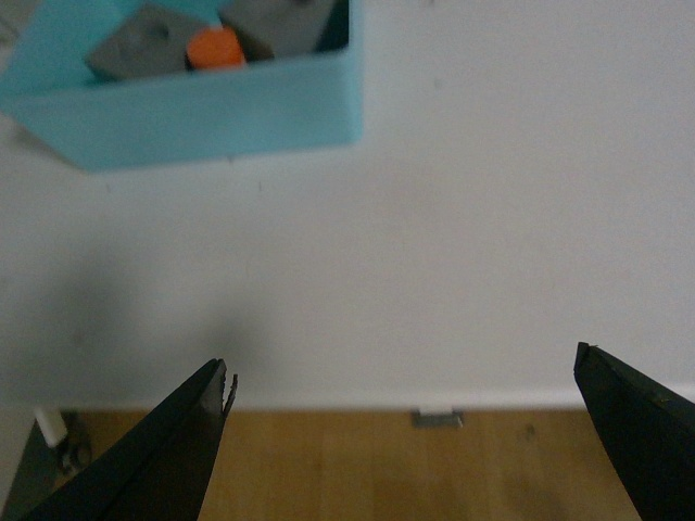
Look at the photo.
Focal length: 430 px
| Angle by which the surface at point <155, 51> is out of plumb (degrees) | 79 |
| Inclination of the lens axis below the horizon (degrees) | 61 |
